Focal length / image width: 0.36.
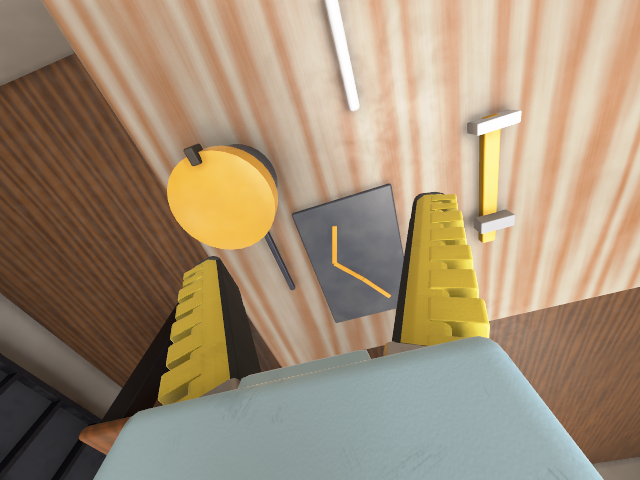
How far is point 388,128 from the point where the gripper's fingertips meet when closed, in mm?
269

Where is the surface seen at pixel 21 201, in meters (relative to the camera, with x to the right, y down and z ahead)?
(-1.358, -0.175, 1.128)

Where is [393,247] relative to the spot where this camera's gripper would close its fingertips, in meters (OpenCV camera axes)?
(0.127, 0.008, 0.283)

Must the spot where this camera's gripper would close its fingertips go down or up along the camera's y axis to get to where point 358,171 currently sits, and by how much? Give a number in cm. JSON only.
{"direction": "up", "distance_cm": 10.5}

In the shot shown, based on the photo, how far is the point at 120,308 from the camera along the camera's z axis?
1467 mm

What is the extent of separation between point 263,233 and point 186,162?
4.36 inches

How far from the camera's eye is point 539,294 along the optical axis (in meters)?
0.50

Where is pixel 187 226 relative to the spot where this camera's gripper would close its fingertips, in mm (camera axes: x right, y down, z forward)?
(-157, -20, 154)

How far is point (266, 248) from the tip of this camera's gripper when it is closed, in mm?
300

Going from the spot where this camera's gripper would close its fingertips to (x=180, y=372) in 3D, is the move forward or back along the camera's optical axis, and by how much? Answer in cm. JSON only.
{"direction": "back", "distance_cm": 6.7}

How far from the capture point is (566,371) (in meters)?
1.95

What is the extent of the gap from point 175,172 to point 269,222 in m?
0.11

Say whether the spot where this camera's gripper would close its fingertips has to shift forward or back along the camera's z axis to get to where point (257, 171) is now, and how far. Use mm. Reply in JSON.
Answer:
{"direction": "forward", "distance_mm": 126}

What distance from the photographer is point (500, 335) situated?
1.70 meters

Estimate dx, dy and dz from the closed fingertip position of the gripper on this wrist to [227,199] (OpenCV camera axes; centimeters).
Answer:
(-10.3, -5.0, 13.8)

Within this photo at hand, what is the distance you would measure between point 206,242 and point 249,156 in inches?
4.65

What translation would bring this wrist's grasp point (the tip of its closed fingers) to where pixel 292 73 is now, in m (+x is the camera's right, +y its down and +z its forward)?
(-0.033, -0.208, 0.163)

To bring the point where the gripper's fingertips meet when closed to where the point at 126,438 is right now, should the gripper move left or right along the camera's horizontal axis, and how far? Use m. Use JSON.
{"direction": "left", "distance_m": 0.038}

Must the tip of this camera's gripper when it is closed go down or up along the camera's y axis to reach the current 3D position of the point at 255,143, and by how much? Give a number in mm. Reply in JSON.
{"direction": "up", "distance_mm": 137}

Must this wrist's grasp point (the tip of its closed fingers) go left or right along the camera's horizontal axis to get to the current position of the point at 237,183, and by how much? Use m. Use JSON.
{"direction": "left", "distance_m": 0.089}
